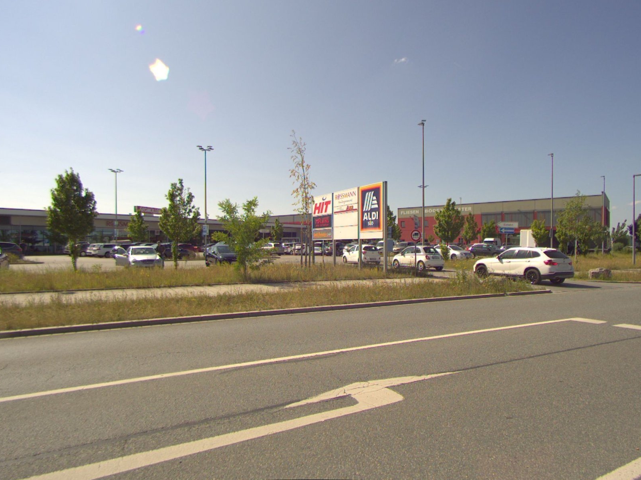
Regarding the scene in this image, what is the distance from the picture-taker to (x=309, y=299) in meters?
10.6

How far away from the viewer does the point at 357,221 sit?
21832 mm

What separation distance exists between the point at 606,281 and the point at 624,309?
1036 cm

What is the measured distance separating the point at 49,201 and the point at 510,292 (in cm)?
1994

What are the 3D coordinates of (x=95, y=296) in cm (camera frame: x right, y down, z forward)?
(-560, 135, 970)

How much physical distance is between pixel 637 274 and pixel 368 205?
13.5 meters

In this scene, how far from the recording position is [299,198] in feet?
61.2

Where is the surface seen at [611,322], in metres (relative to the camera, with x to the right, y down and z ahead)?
(5.58, 1.52, 7.62)

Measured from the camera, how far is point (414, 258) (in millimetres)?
24202

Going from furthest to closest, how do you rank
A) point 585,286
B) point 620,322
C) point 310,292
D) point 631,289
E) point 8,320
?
point 585,286, point 631,289, point 310,292, point 620,322, point 8,320

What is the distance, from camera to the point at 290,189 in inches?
744

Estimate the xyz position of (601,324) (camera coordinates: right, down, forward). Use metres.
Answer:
(5.33, 1.54, 7.57)

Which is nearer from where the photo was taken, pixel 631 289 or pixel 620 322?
pixel 620 322

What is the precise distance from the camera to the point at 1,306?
28.0 ft

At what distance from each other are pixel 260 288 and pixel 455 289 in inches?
243

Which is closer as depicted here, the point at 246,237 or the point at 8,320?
the point at 8,320

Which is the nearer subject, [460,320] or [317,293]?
[460,320]

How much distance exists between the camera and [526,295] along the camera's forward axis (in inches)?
487

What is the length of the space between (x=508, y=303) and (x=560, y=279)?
919 centimetres

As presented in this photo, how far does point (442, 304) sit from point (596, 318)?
3266mm

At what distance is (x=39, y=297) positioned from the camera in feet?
30.1

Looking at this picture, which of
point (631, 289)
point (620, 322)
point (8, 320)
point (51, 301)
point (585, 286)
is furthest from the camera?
point (585, 286)

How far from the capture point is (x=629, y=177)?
31.8 metres
